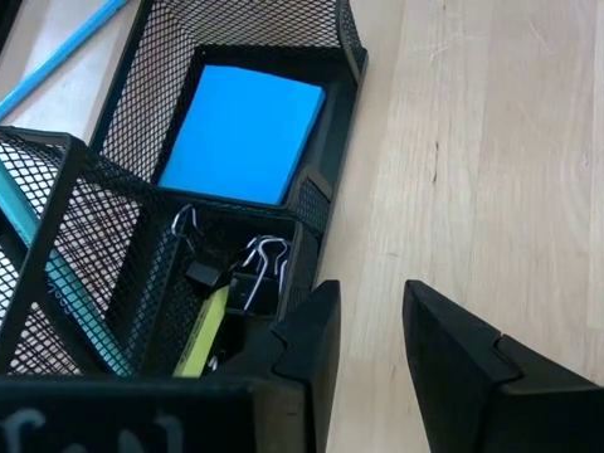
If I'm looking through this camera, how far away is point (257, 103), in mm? 223 mm
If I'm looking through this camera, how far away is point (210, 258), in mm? 192 mm
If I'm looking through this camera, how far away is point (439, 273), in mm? 178 mm
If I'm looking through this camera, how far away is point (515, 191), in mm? 177 mm
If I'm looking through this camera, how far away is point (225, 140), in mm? 223 mm
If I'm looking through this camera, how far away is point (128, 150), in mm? 213 mm
